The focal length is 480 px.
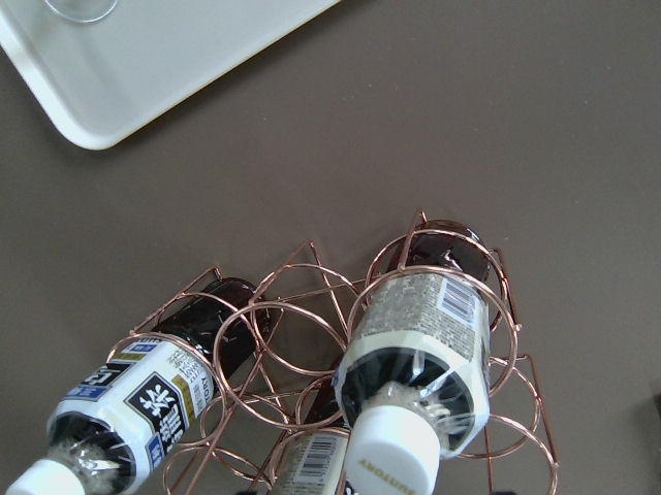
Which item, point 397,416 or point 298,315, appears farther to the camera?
point 298,315

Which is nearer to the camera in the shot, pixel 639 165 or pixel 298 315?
pixel 639 165

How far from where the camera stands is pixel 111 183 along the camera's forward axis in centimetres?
38.5

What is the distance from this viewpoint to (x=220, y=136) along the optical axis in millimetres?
357

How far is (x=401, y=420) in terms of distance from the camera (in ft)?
0.52

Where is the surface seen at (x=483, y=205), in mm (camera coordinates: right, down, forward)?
(110, -29, 345)

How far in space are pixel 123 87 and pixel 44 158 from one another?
9.7 cm

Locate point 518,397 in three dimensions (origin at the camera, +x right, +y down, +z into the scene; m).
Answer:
(0.155, 0.126, 0.396)

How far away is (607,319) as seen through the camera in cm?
36.1

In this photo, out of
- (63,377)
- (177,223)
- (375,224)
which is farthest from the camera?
(63,377)

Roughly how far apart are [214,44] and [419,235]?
0.20m

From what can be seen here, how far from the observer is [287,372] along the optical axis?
1.367 ft

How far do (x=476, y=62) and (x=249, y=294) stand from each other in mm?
235

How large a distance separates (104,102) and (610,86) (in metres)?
0.35

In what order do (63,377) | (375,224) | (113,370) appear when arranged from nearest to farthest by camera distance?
(113,370) → (375,224) → (63,377)

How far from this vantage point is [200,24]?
12.98 inches

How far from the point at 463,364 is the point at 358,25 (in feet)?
0.78

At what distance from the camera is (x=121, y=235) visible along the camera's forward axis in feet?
1.32

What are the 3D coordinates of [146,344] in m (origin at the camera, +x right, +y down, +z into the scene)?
(-0.114, 0.061, 0.294)

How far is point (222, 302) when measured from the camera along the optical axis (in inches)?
13.57

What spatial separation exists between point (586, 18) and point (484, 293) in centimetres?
19.1

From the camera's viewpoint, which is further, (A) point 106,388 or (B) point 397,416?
(A) point 106,388

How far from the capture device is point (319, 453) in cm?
28.2
